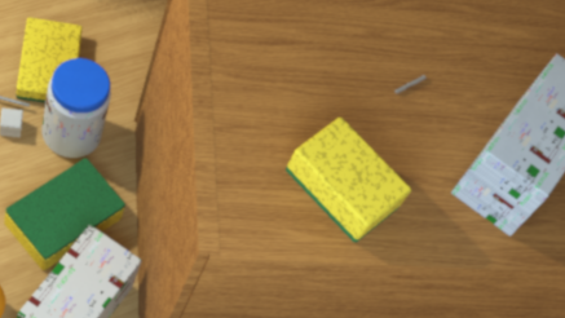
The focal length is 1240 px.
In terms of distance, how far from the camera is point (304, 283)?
1.099 metres

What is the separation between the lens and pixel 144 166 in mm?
1383

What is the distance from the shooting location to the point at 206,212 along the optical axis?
1055mm

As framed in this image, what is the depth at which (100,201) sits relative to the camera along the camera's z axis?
1376mm

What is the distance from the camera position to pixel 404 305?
1.162 m

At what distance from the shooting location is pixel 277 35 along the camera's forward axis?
1163 mm

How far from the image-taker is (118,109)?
148.1 cm

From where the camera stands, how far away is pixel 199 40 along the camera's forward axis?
113.9cm
